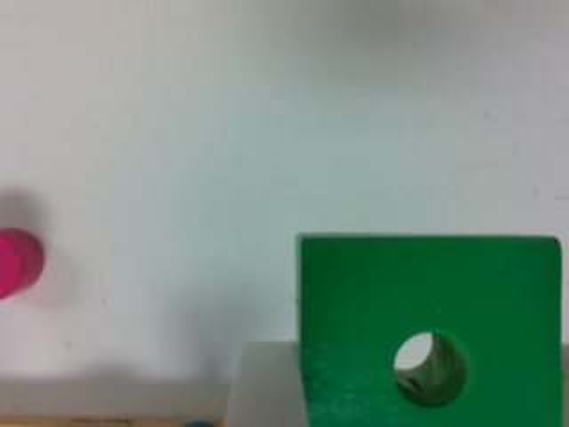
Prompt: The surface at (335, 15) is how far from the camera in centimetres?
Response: Close to 29 cm.

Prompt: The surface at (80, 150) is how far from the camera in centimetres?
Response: Close to 29 cm.

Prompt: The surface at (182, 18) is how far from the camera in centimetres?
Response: Close to 29 cm.

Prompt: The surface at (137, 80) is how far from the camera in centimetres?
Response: Close to 29 cm.

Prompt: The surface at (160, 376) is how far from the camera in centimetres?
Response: Close to 29 cm.

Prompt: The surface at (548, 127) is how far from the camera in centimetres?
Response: Close to 29 cm.

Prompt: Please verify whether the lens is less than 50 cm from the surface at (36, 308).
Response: yes

